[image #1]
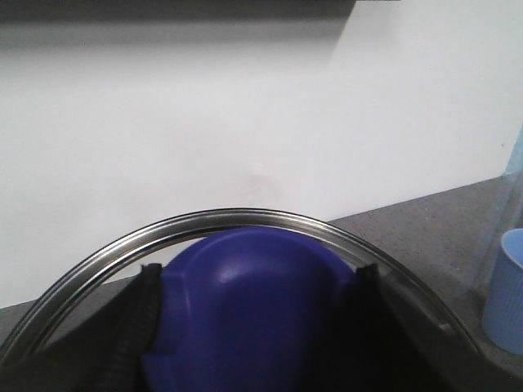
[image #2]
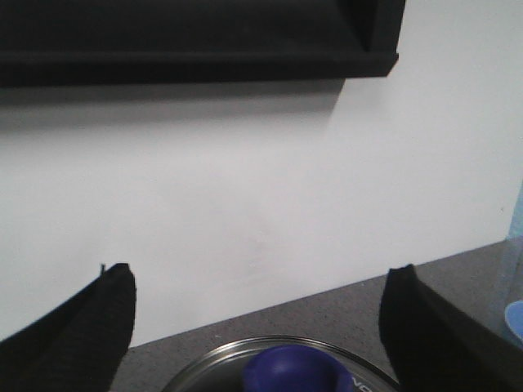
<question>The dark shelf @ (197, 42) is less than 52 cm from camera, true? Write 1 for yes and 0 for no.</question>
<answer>1</answer>
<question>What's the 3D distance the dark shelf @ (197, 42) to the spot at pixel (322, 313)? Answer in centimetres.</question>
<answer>36.7 cm</answer>
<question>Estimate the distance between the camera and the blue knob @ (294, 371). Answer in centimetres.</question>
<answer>20.6 cm</answer>
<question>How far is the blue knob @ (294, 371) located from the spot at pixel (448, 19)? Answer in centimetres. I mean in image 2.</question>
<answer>44.4 cm</answer>
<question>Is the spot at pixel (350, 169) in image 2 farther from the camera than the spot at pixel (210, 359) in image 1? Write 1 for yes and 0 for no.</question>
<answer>1</answer>
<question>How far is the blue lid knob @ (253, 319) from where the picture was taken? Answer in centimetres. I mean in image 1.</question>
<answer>11.1 cm</answer>
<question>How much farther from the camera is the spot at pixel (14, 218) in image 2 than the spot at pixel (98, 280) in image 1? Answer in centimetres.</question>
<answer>19.5 cm</answer>
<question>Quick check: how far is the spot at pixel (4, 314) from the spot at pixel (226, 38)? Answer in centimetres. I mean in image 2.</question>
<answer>33.0 cm</answer>
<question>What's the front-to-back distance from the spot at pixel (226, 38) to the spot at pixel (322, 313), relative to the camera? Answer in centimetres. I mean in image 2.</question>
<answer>19.2 cm</answer>
